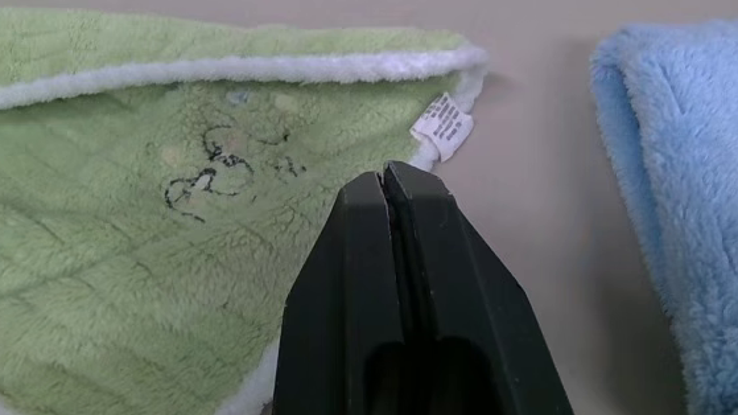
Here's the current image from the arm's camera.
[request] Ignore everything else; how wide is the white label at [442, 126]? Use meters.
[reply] 0.017 meters
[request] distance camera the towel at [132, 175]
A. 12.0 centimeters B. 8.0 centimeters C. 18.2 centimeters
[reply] C
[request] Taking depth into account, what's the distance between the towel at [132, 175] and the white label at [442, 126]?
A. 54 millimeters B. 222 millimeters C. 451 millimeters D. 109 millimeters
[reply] D
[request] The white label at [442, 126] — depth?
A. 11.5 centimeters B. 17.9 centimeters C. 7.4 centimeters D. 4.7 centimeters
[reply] B
